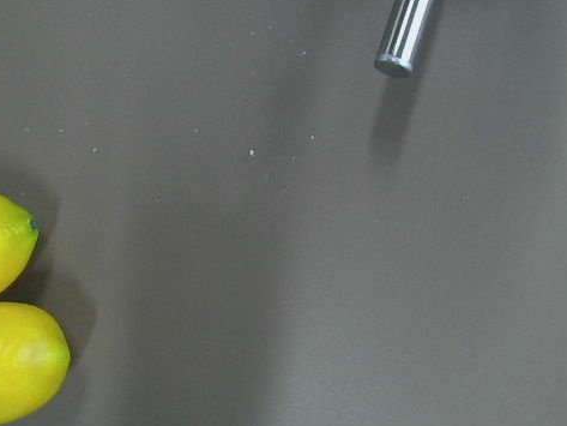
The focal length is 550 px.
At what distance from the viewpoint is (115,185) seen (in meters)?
0.342

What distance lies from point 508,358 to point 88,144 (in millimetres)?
280

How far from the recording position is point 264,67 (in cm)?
32.8

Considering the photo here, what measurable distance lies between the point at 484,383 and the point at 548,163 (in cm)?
13.0

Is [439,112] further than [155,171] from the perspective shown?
No

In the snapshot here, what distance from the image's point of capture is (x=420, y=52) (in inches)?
12.46

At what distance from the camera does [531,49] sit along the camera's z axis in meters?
0.308

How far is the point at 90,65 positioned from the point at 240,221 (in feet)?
0.439

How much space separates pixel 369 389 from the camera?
325 millimetres

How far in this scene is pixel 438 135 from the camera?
316mm

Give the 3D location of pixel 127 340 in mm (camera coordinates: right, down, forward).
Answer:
(-95, 78, 344)

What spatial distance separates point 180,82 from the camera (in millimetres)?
335

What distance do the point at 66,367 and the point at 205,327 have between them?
80mm

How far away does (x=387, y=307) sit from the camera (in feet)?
1.059

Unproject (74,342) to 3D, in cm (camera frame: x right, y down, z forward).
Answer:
(-12.9, 8.0, 34.8)

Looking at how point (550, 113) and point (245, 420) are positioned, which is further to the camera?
point (245, 420)

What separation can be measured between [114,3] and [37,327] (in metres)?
0.196

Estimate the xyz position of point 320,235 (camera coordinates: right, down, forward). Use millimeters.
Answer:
(22, 13, 327)

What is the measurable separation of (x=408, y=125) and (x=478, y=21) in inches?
2.80

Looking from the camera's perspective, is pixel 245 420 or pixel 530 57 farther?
pixel 245 420

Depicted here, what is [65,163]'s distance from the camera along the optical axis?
34.6 cm
